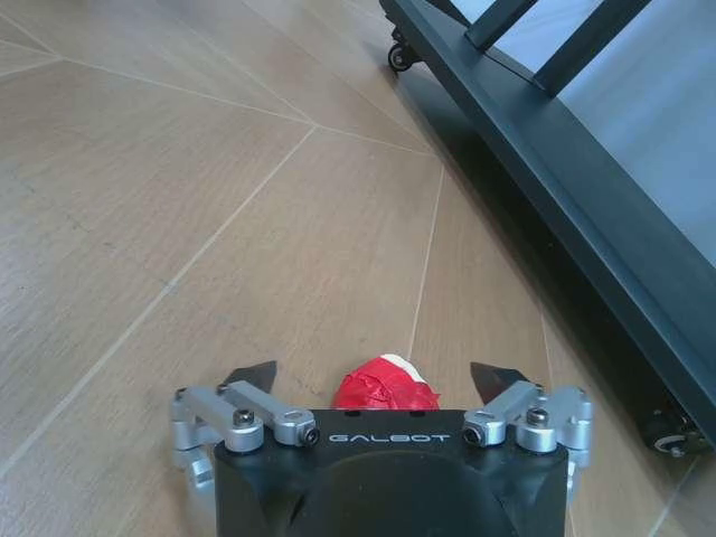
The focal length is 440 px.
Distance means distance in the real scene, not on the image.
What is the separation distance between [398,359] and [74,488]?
153mm

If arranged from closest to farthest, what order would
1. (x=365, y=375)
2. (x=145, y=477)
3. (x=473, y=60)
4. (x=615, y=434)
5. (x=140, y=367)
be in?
(x=145, y=477)
(x=140, y=367)
(x=365, y=375)
(x=615, y=434)
(x=473, y=60)

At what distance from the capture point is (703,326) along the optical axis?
414mm

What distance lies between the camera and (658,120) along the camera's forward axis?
74.0 centimetres

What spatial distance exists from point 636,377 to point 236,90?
49.9 cm

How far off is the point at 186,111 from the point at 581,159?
498mm

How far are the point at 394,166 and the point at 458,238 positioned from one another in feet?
0.322

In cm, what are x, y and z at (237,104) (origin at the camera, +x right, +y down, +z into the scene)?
(-9.1, -13.4, 35.0)

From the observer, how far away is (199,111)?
317mm

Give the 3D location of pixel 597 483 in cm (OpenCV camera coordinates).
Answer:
(18.5, 16.0, 32.6)

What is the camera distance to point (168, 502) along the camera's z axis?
16.6 centimetres

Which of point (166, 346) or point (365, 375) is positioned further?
point (365, 375)

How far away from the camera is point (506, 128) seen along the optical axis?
18.29 inches

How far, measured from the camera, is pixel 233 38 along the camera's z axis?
0.412 metres

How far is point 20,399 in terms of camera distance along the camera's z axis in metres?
0.159

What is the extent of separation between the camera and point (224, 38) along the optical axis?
0.402 meters

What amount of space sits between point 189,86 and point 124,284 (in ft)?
0.619

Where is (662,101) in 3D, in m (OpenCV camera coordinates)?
(0.527, -0.289, 0.734)

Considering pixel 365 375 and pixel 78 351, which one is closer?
pixel 78 351

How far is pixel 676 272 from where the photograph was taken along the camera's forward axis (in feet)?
1.602

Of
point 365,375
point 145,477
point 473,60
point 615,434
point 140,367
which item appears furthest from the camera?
point 473,60

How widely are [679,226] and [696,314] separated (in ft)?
1.244

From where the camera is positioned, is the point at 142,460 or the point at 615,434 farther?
the point at 615,434
